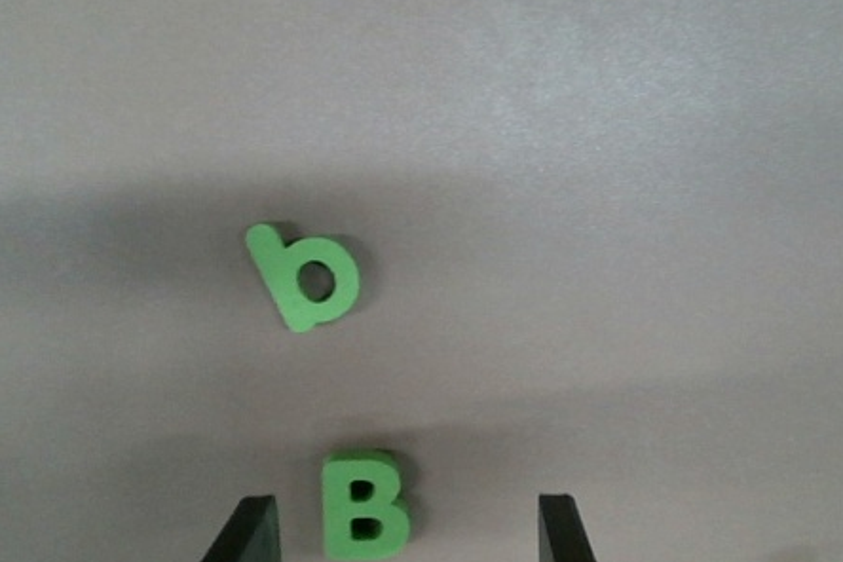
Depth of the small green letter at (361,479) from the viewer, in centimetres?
21.1 centimetres
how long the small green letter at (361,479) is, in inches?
1.3 inches
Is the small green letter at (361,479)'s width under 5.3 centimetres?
yes
